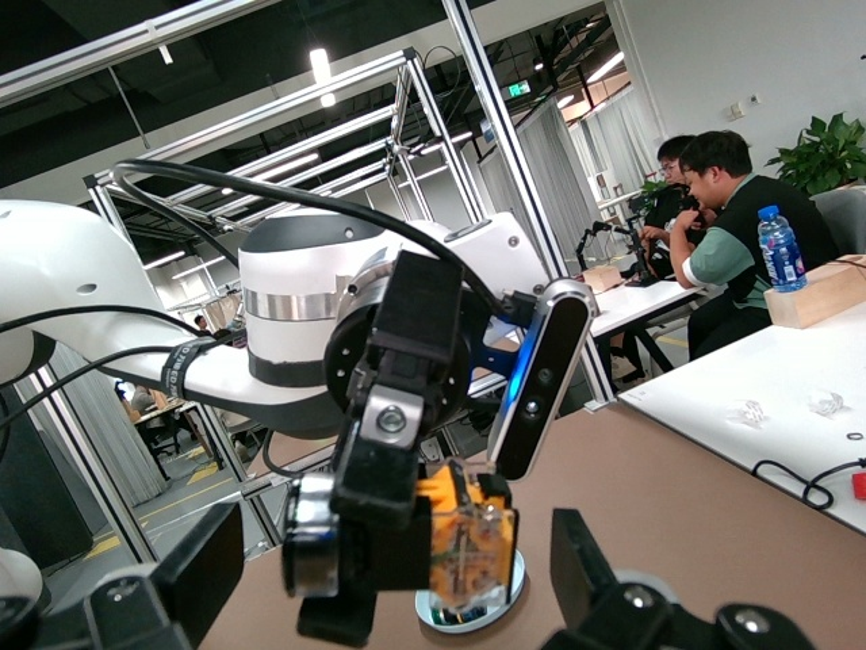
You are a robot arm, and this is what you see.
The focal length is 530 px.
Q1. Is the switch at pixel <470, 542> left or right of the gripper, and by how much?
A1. Right 24 mm

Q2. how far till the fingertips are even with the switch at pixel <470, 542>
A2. ~29 mm

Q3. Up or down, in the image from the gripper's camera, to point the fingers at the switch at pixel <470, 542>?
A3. Down

